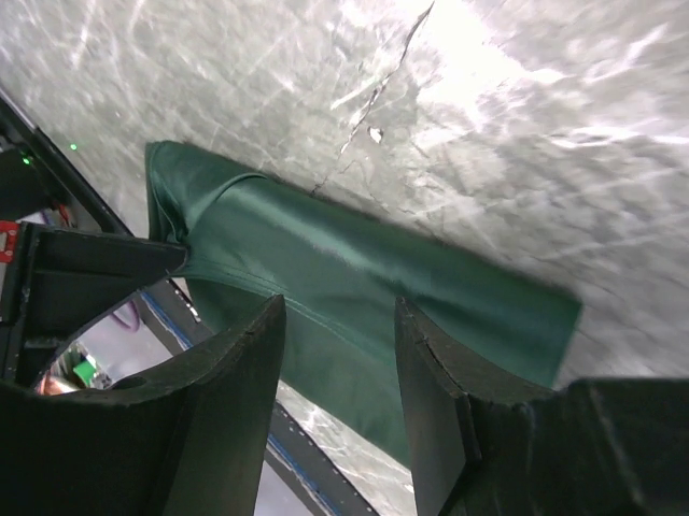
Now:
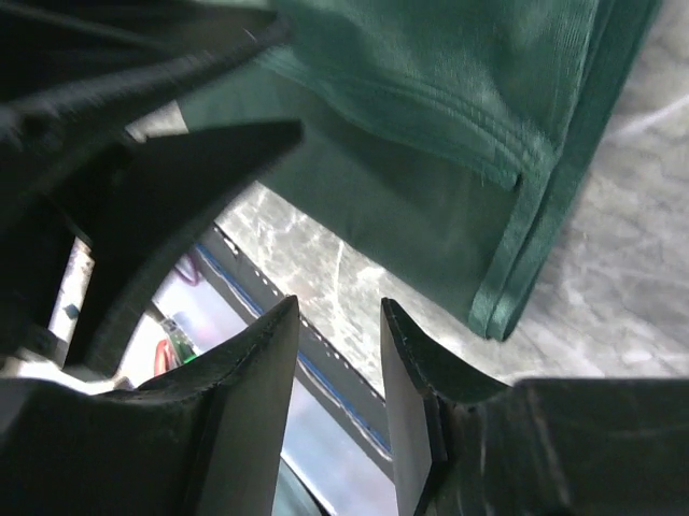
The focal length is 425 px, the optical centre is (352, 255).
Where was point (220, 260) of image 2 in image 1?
[168, 312]
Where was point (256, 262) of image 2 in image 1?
hidden
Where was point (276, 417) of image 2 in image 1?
on the gripper
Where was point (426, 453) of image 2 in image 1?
on the gripper
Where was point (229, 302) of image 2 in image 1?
[171, 350]
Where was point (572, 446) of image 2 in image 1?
on the gripper
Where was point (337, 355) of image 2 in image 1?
[302, 433]
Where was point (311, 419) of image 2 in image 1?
hidden
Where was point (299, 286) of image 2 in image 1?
hidden
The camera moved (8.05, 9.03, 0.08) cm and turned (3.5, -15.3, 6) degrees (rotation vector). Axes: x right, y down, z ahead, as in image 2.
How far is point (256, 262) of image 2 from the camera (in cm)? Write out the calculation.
In image 1: hidden, so can't triangulate
Depth: about 36.5 cm
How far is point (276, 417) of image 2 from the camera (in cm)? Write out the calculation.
In image 1: it moves with the camera, so can't triangulate
Depth: about 10.8 cm
